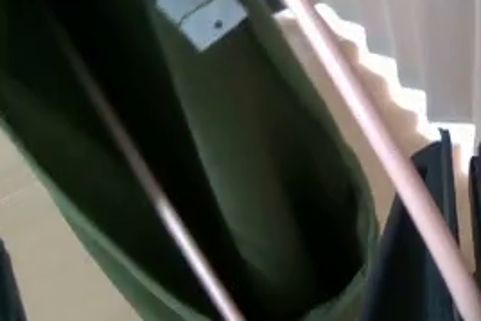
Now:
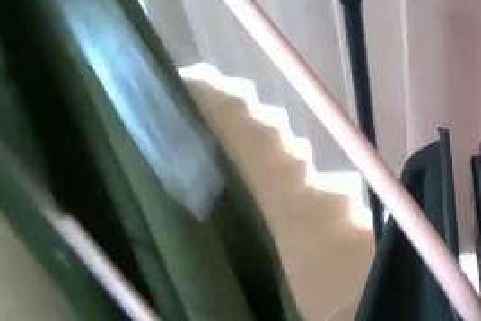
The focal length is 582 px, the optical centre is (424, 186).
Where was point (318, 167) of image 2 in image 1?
[430, 117]
